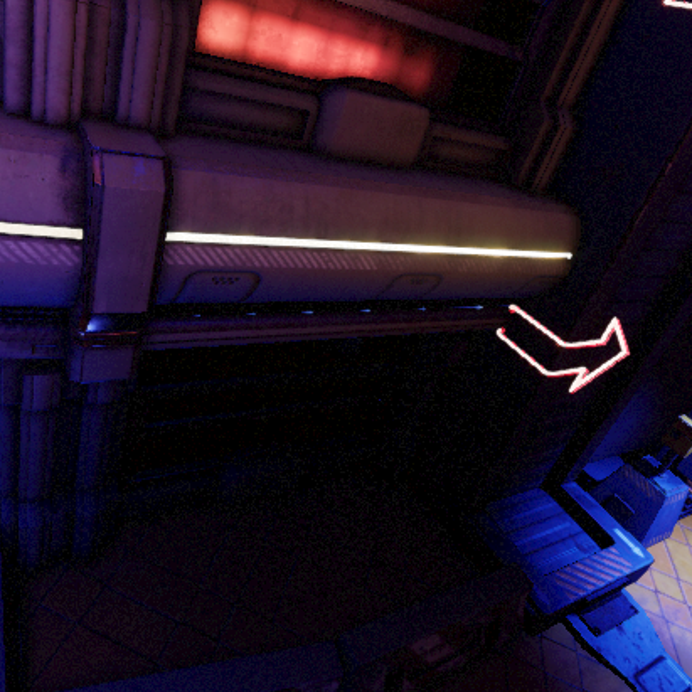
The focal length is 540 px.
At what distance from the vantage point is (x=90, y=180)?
2.95 metres

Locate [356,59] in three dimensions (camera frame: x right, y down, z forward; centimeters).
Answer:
(9, -261, 466)

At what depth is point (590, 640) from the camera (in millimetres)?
7135

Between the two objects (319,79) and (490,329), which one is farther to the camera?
(490,329)

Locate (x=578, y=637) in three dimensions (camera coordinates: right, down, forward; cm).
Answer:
(284, 354, 719)

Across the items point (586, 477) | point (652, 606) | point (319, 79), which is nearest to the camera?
point (319, 79)

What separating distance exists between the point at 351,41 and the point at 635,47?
2.97 meters

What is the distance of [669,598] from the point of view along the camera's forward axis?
8327 mm

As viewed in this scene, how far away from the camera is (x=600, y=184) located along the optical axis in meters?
5.74

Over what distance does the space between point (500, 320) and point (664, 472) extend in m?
4.40

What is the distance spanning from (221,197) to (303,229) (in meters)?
0.70

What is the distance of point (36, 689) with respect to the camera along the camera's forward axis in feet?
16.2

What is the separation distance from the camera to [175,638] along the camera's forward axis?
5655mm

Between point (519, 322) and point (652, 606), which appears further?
point (652, 606)

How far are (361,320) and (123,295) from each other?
2589 mm

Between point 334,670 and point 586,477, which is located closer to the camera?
point 334,670

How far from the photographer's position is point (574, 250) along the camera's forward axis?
6002 mm

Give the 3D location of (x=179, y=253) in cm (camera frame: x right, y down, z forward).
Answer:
(-114, -65, 358)

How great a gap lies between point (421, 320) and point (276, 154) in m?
2.52

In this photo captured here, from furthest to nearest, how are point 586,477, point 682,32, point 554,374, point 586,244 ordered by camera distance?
point 586,477
point 554,374
point 586,244
point 682,32

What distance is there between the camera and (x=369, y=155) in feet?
16.1

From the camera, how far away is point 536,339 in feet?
21.5

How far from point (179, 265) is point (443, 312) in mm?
3379
